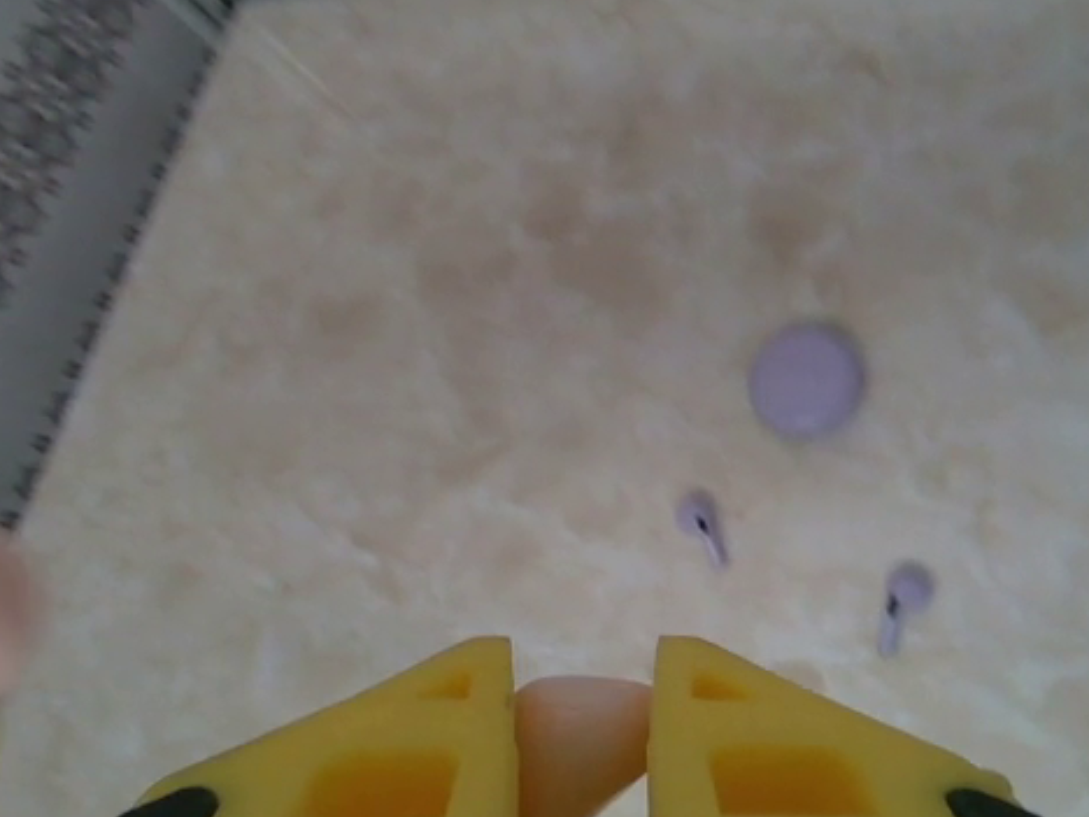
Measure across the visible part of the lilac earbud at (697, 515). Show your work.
Real size ≈ 2.8 cm
Edges: (682, 499), (725, 545)
Apparent size = √((725 - 682)² + (545 - 499)²) = 63 px
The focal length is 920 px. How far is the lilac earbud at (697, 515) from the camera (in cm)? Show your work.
Distance = focal length · real size / apparent size = 920 · 2.8 / 63 = 40.9 cm
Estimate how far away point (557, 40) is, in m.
0.573
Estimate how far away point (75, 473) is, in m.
0.606
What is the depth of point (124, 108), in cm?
73.8
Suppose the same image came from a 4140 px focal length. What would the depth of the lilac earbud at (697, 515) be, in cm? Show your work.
Distance = focal length · real size / apparent size = 4140 · 2.8 / 63 = 184.0 cm
